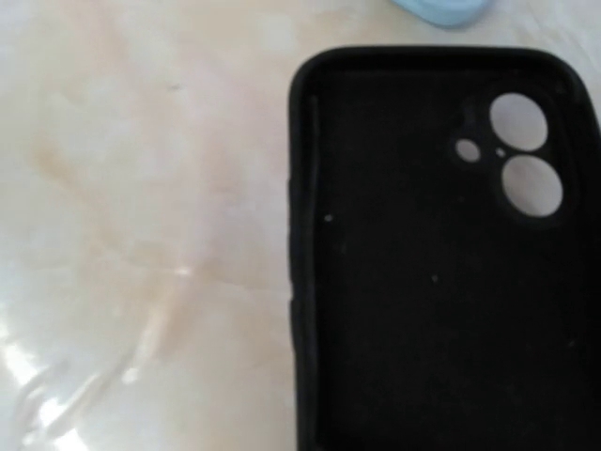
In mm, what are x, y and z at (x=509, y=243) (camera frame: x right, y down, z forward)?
(56, 5, 119)

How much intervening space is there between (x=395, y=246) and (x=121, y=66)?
0.10m

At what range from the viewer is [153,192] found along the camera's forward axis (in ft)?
0.46

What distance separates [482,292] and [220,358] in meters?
0.07

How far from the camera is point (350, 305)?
0.381ft

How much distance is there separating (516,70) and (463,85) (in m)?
0.02

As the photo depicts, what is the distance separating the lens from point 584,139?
0.393ft

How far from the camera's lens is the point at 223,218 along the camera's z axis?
137mm

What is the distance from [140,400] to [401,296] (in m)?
0.08

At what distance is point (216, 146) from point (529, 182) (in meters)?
0.09

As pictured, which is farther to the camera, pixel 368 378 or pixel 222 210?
pixel 222 210

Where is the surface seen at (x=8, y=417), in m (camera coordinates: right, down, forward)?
(-0.086, 0.057, 0.125)

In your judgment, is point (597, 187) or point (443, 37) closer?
point (597, 187)

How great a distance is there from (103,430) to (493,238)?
119 millimetres

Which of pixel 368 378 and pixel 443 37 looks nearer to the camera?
pixel 368 378

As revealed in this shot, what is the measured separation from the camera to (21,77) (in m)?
0.15

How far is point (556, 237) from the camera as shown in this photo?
4.71 inches

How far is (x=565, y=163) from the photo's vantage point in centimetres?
12.4

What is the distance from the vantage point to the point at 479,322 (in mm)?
113

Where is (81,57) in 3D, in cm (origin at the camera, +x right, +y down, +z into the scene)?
(-7.2, -5.6, 14.8)

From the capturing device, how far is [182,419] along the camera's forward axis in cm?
12.6
